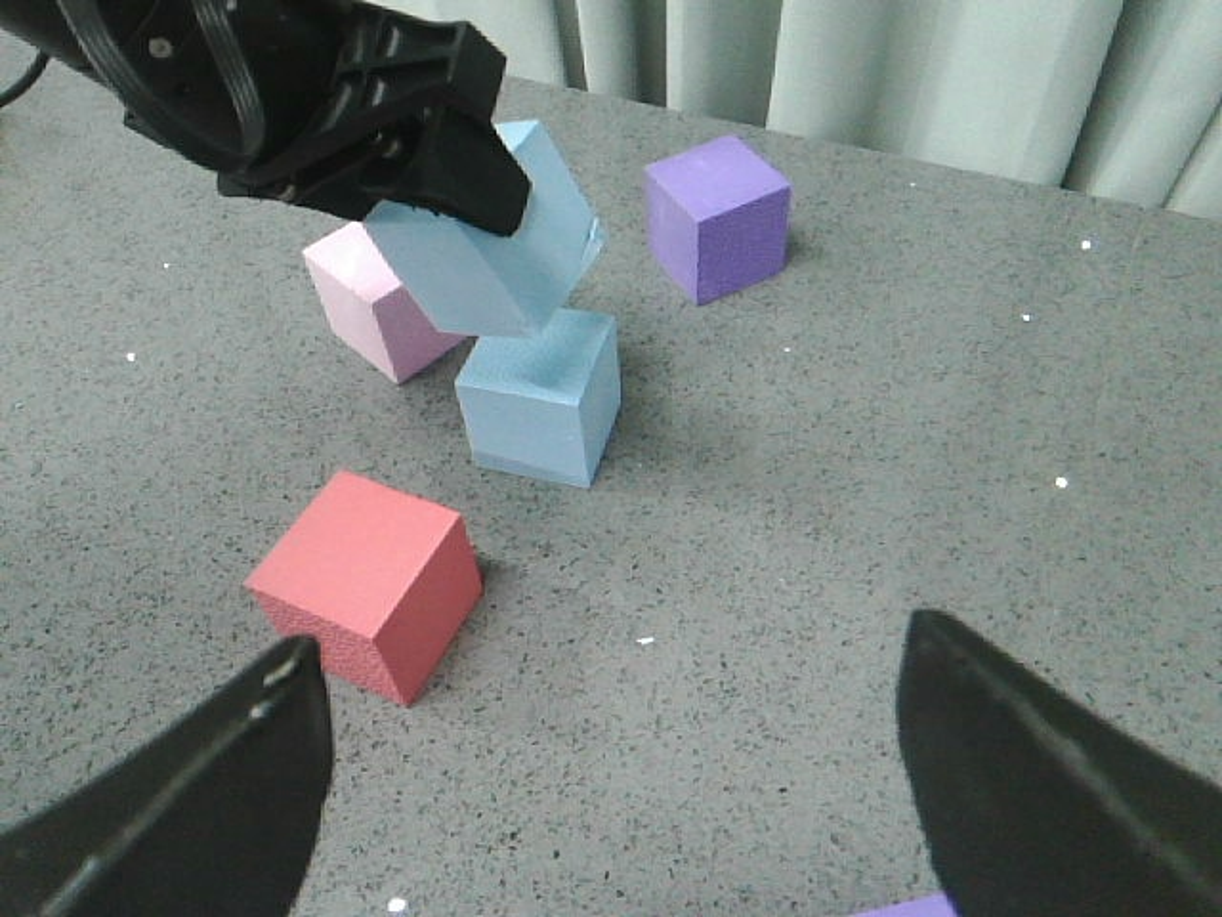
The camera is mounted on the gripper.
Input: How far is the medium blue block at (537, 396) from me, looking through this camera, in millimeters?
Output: 413 mm
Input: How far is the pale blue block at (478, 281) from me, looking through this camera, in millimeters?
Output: 350 mm
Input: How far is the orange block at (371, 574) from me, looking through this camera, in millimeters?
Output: 361 mm
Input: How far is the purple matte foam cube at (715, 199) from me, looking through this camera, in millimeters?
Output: 502 mm
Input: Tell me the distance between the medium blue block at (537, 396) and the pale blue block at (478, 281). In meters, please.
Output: 0.077 m
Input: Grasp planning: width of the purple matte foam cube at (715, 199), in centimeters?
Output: 8.6 cm
